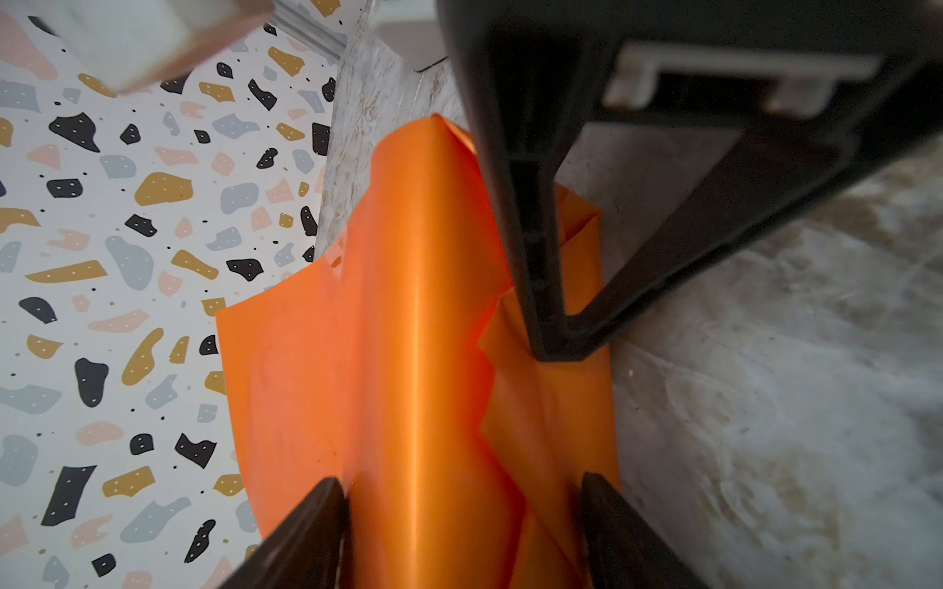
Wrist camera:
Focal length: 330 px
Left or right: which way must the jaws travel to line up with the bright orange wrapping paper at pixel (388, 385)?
Left

